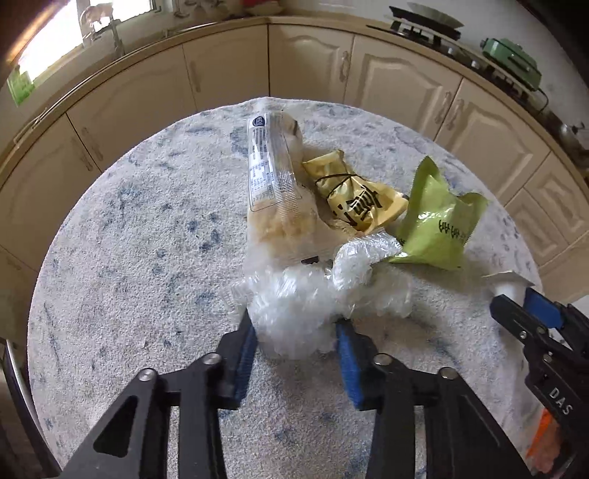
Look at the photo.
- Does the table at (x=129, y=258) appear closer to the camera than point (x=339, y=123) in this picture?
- Yes
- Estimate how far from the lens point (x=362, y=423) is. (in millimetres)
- 106 mm
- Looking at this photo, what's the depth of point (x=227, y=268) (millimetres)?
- 134 mm
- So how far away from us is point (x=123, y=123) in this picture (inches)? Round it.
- 18 in
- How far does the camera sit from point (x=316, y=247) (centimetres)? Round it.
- 13 cm
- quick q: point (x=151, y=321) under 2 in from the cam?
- No
